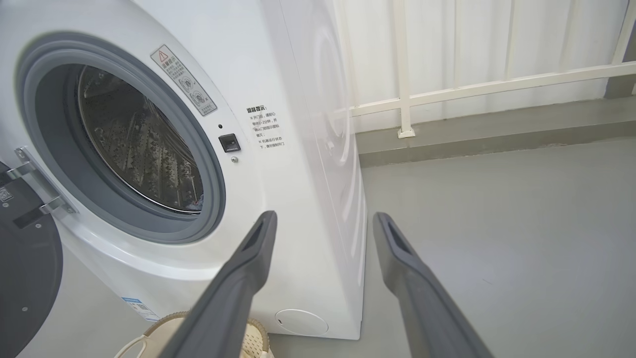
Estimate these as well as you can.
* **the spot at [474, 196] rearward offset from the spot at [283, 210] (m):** 0.378
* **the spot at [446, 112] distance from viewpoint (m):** 0.919
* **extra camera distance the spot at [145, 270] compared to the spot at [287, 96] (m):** 0.249
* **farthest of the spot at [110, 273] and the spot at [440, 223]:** spot at [440, 223]
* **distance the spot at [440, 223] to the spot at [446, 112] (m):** 0.489
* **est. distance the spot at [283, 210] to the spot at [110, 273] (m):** 0.484
